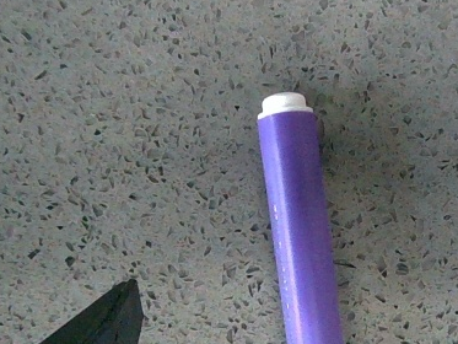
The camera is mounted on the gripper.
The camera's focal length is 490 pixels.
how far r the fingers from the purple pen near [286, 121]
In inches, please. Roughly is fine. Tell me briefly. I estimate 2 inches.
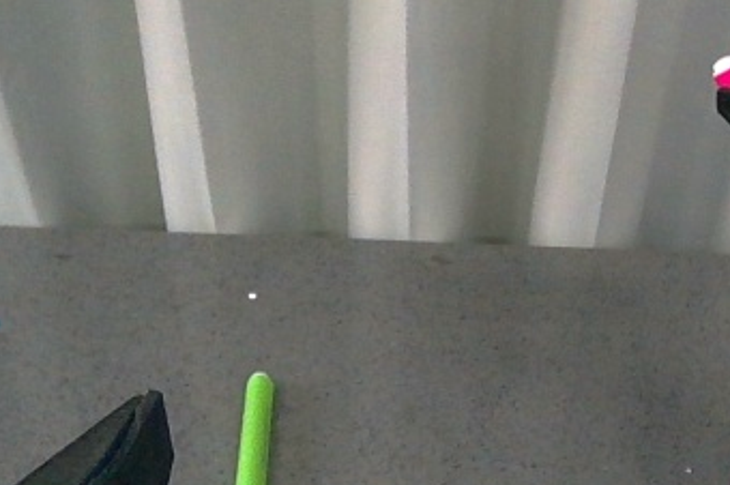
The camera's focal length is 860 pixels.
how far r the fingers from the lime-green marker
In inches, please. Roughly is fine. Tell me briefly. I estimate 15 inches.
